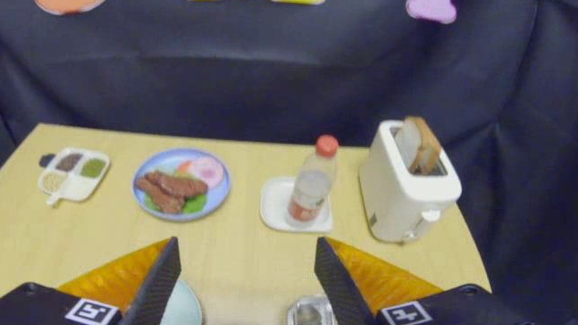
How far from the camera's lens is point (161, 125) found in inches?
30.29

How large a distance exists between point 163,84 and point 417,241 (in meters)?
0.746

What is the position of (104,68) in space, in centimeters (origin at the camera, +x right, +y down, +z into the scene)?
(-49.3, -27.6, 61.5)

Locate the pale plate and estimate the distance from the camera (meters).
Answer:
(180, 323), 0.349 meters

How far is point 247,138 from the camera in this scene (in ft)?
2.718

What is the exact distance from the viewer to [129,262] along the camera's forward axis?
10.9cm

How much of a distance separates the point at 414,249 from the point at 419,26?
60.2cm

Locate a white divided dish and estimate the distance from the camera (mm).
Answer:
[75,173], 517 mm

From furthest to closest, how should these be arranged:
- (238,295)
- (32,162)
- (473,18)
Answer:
1. (473,18)
2. (32,162)
3. (238,295)

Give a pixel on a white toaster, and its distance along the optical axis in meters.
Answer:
(407,187), 0.428 meters

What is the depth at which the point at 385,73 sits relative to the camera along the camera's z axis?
2.318ft

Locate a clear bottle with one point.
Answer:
(313, 182)

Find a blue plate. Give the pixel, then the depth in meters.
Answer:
[181, 184], 0.539 meters

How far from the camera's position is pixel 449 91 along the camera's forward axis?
0.744 meters

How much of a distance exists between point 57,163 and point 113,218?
236mm

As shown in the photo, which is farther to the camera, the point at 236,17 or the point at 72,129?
the point at 72,129

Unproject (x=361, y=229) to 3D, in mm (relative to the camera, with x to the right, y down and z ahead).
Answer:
(146, 156, 554)

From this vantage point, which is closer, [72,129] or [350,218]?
[350,218]

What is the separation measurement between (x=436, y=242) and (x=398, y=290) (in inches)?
21.24

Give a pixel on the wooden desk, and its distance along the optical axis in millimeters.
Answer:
[245, 224], 532 millimeters

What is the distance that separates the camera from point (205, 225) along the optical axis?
1.691ft

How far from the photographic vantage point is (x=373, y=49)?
65.2 cm

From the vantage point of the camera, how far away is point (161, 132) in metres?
0.786
